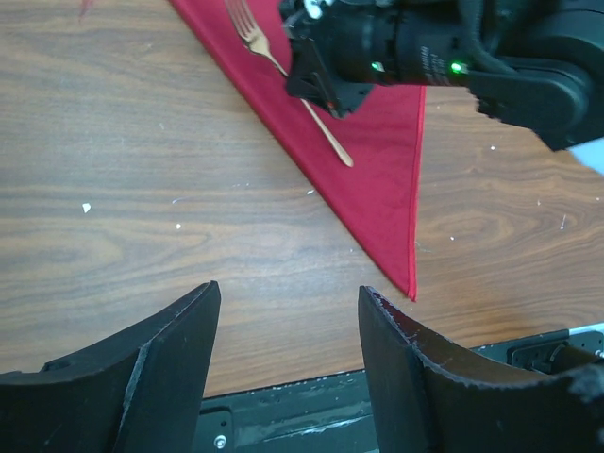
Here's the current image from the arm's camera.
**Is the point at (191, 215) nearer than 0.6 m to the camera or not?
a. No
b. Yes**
b.

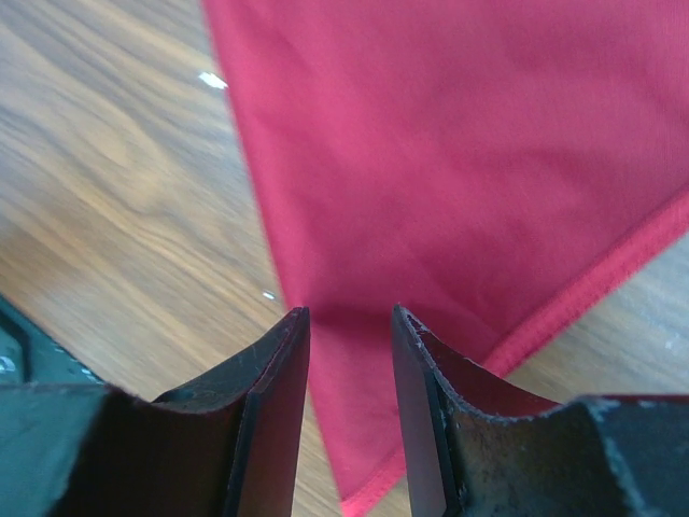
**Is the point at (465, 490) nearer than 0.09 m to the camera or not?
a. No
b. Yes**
b.

